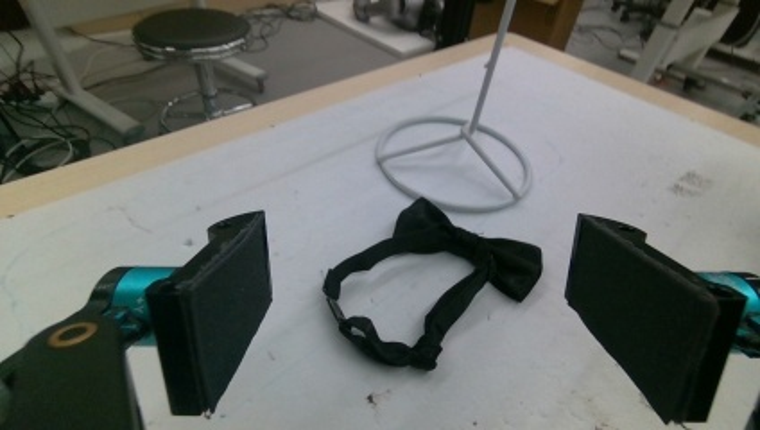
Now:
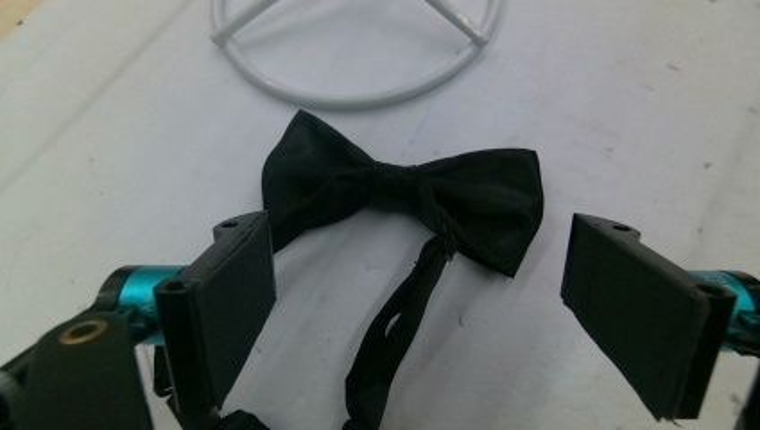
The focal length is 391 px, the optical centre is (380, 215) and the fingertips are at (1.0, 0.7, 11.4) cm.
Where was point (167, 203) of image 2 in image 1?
[333, 221]
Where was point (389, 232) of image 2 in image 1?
[456, 265]
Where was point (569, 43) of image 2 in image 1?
[564, 212]
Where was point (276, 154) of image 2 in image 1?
[407, 211]
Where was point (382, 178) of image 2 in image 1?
[460, 233]
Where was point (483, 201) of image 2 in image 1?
[510, 257]
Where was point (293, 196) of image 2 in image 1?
[410, 229]
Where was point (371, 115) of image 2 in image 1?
[453, 213]
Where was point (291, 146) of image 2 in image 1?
[414, 210]
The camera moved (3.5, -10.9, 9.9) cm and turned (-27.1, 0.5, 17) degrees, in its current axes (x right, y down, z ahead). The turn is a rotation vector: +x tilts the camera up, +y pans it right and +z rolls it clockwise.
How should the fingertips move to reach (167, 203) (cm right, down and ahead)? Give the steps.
Same point in image 1: (333, 221)
Lens distortion: small
Without the rotation = (333, 221) rotated by (27.1, -0.5, -17) degrees = (299, 42)
Parallax in y = 42 − 203 = -161 px
Pixels from centre = 42 − 215 = -173 px
Depth = (focal length × move down − pixels from centre × move ahead) / parallax = (391 × (-10.9) − (-173) × 9.9) / (-161) = (-4261.9 − (-1712.7)) / (-161) = -2549.2 / (-161) = 15.8 cm
Right of the camera = (x − centre x) × depth / focal length = (167 − 380) × 15.8 / 391 = -8.6 cm
Down from the camera = (y − centre y) × depth / focal length = (203 − 215) × 15.8 / 391 = -0.5 cm
From the fingertips = (right, down, depth) − fingertips = (-8.6, -0.5, 15.8) − (1.0, 0.7, 11.4) = (-9.6, -1.2, 4.4) cm
Is that point where the fingertips would close? no
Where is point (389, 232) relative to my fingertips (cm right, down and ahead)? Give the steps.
Same point in image 1: (456, 265)
Lens distortion: small
Without the rotation = (456, 265) rotated by (27.1, -0.5, -17) degrees = (441, 50)
Parallax in y = 50 − 232 = -182 px
Pixels from centre = 50 − 215 = -165 px
Depth = (focal length × move down − pixels from centre × move ahead) / parallax = (391 × (-10.9) − (-165) × 9.9) / (-182) = (-4261.9 − (-1633.5)) / (-182) = -2628.4 / (-182) = 14.4 cm
Right of the camera = (x − centre x) × depth / focal length = (389 − 380) × 14.4 / 391 = 0.3 cm
Down from the camera = (y − centre y) × depth / focal length = (232 − 215) × 14.4 / 391 = 0.6 cm
From the fingertips = (right, down, depth) − fingertips = (0.3, 0.6, 14.4) − (1.0, 0.7, 11.4) = (-0.7, -0.1, 3.0) cm
Is that point where the fingertips would close? no
